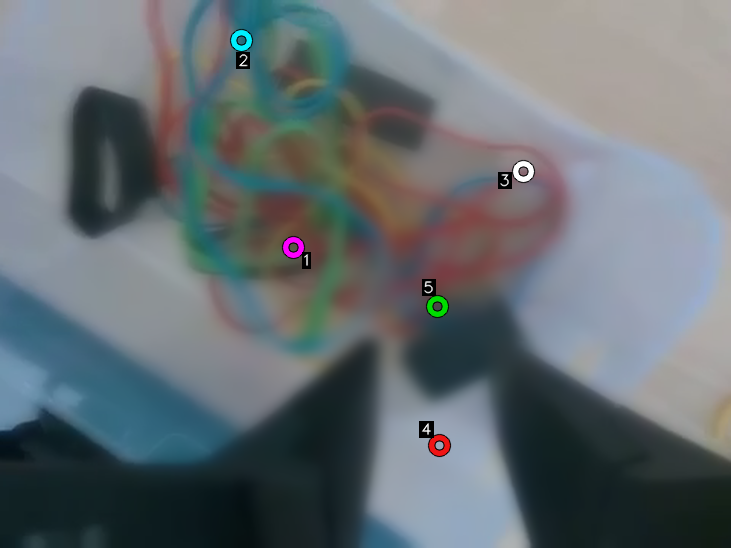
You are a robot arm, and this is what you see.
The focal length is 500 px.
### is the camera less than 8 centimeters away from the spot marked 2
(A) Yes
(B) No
(B) No

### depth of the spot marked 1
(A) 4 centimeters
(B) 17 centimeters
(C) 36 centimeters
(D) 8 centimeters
(B) 17 centimeters

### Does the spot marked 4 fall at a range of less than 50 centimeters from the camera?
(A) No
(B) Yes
(B) Yes

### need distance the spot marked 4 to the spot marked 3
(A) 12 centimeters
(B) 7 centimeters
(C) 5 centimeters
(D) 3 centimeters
(A) 12 centimeters

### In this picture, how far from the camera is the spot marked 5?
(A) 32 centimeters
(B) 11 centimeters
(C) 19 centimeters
(C) 19 centimeters

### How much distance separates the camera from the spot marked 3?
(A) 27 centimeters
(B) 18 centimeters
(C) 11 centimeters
(B) 18 centimeters

